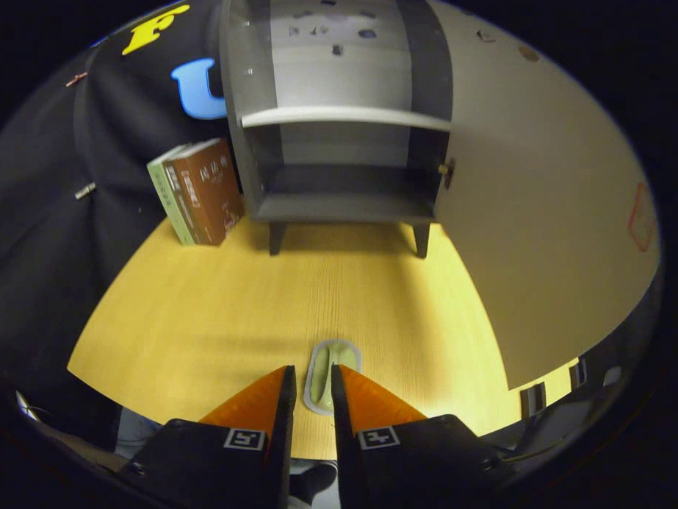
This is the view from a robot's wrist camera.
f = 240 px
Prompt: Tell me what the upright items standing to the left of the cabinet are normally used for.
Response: They are books, normally used for reading.

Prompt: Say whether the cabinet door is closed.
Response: No, it's open

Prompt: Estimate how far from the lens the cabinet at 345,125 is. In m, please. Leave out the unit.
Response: 0.538

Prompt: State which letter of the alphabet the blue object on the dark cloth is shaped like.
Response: The letter U

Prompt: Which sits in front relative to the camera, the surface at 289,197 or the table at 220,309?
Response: table at 220,309

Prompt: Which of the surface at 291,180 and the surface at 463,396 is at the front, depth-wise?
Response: surface at 463,396

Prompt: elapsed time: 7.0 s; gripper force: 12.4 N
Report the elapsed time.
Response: 7.0 s

